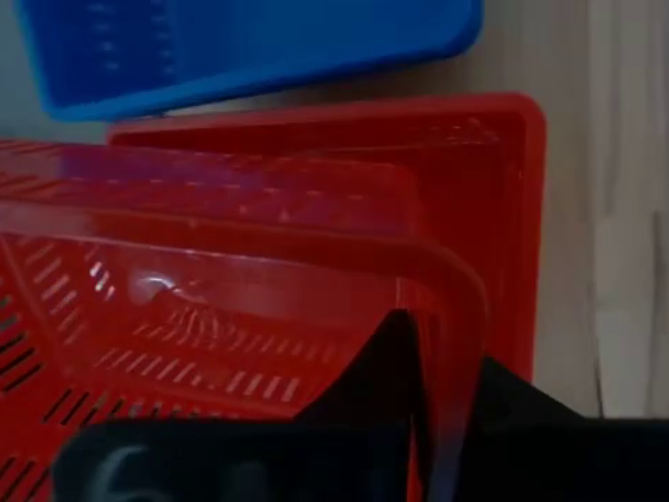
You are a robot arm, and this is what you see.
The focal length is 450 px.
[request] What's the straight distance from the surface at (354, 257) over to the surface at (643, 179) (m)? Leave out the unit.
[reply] 0.279
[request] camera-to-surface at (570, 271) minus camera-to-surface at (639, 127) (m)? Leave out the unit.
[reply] -0.094
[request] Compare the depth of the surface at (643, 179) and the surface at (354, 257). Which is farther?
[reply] surface at (643, 179)
